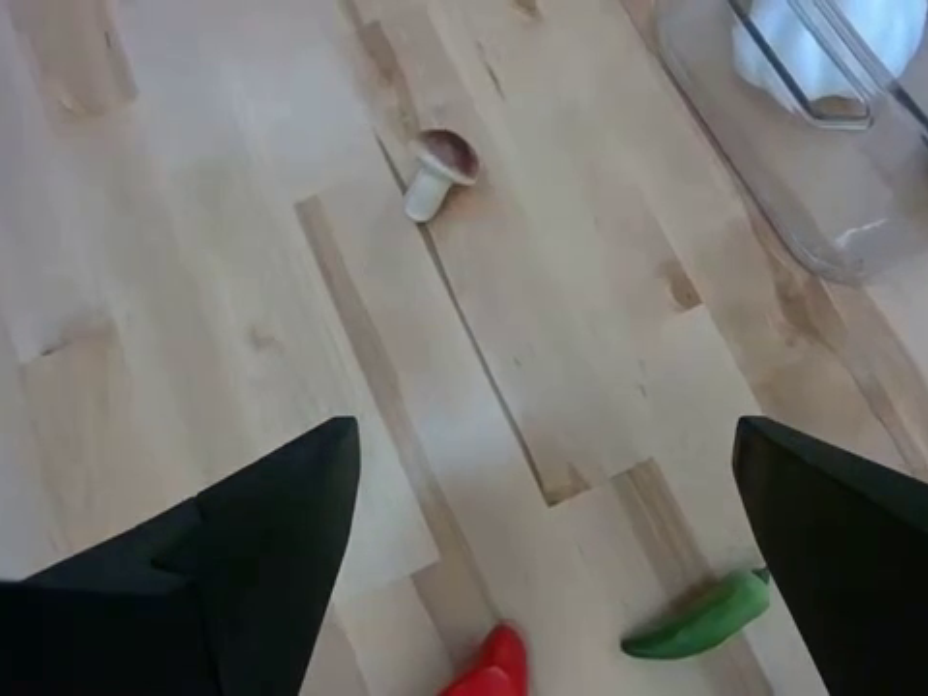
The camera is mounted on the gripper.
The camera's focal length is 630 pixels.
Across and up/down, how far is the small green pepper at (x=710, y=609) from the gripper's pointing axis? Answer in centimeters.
5.9 centimeters right; 10.2 centimeters down
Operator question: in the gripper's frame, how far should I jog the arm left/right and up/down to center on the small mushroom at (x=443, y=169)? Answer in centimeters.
3.4 centimeters left; 3.5 centimeters up
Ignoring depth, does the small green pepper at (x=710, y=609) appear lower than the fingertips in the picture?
yes
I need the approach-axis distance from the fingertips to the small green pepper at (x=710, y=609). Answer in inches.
2.8 inches
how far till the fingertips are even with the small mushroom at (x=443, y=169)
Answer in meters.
0.148 meters
